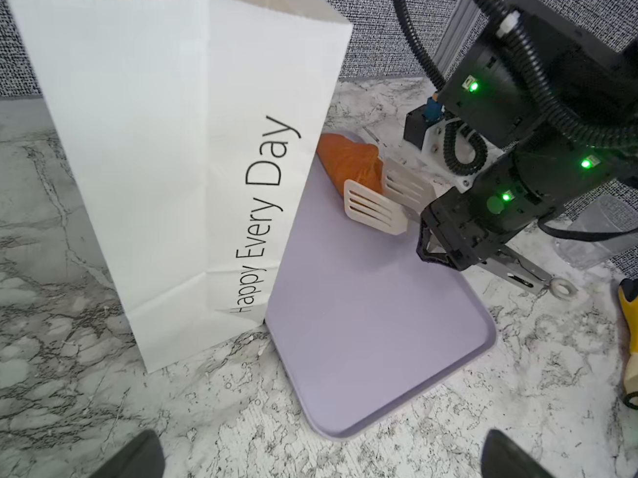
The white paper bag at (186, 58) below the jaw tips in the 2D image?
no
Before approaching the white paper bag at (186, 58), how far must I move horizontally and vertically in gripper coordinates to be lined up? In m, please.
0.044 m to the left, 0.096 m up
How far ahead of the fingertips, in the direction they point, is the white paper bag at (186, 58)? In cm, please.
6.9 cm
